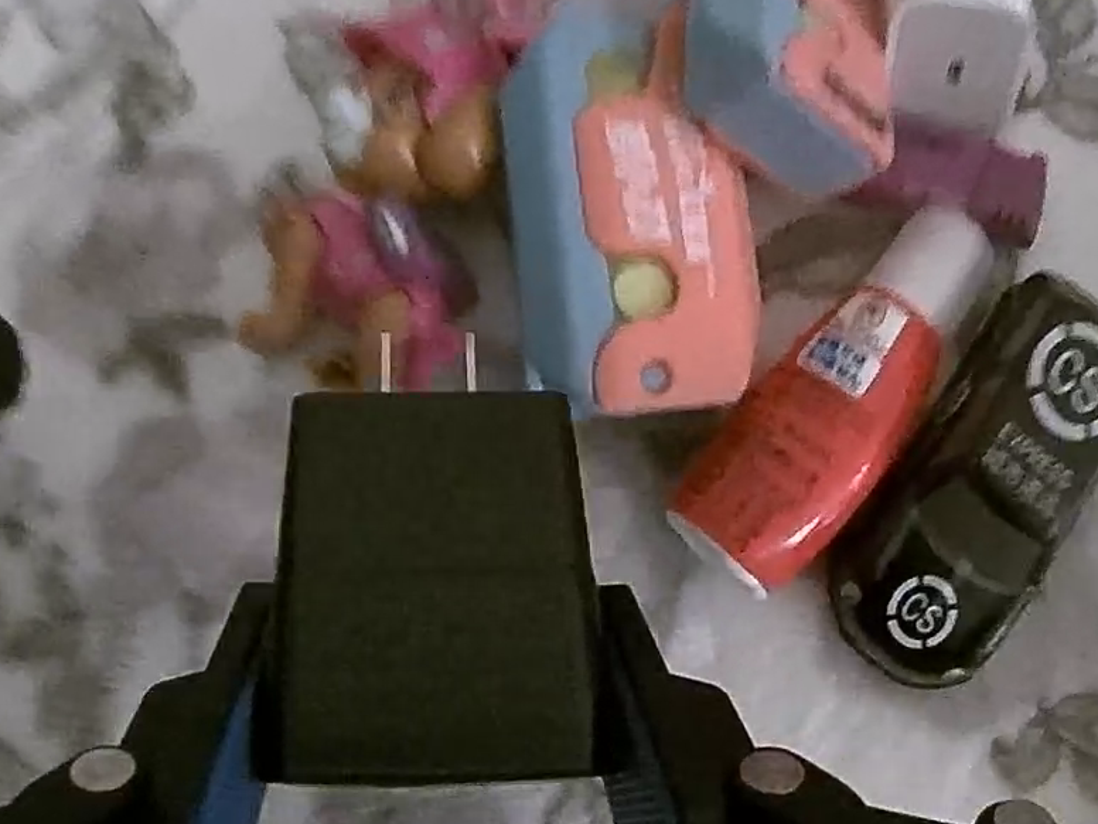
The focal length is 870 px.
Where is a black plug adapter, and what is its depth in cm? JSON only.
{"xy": [436, 595], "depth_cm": 9.9}
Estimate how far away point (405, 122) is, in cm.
15.4
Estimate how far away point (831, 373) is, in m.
0.13
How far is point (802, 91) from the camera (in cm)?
11.7
